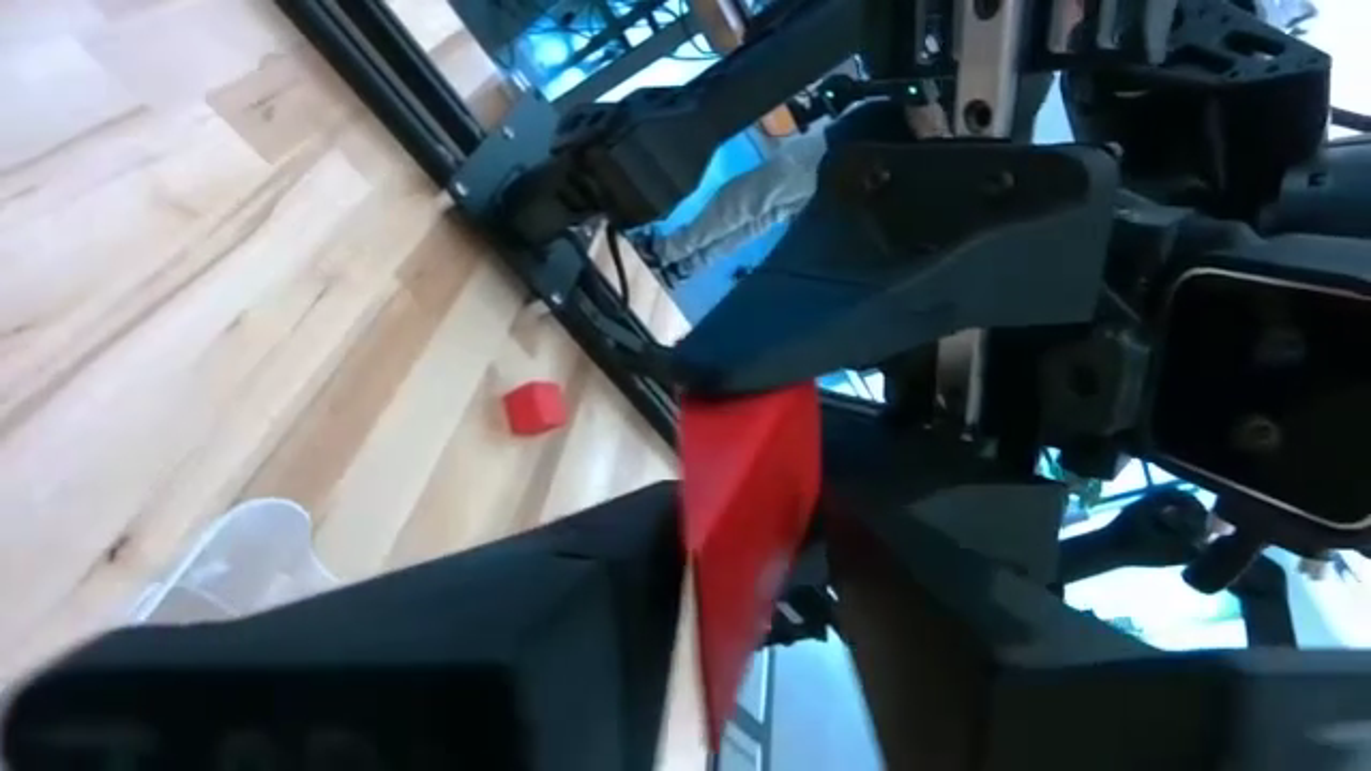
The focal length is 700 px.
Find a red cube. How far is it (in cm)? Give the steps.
Location: (536, 403)
Endpoints: (506, 417), (561, 398)
Apparent size = √((561 − 506)² + (417 − 398)²) = 58 px
True size ≈ 4.0 cm
Depth = focal length × true size ÷ apparent size = 700 × 4.0 ÷ 58 = 48.3 cm
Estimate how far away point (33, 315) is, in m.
0.272
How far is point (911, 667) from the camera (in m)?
0.075
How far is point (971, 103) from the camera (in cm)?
14.1
